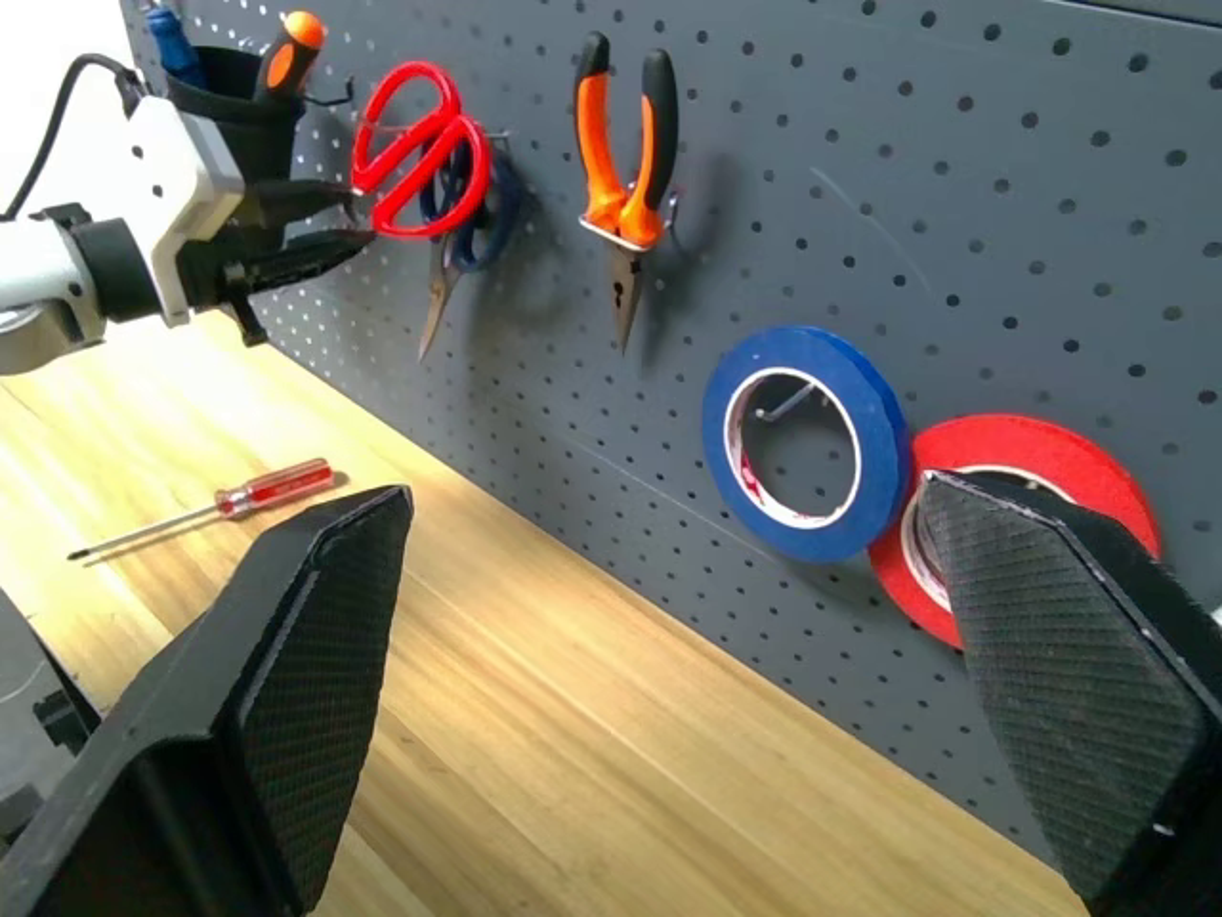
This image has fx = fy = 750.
I'm curious, is the red-handled scissors located at <443, 128> wider than 4 cm? Yep
in the frame, does the slim red-handled screwdriver located at <273, 488> sit left or right of the pliers located at <625, 218>? left
does moving the pliers located at <625, 218> to the slim red-handled screwdriver located at <273, 488> mean bringing it closer to the camera or farther from the camera? farther
For the slim red-handled screwdriver located at <273, 488> to reach the red-handled scissors located at <443, 128>, which vertical direction in the image does it need to move? up
To reach the slim red-handled screwdriver located at <273, 488>, which vertical direction in the picture must the pliers located at <625, 218> travel? down
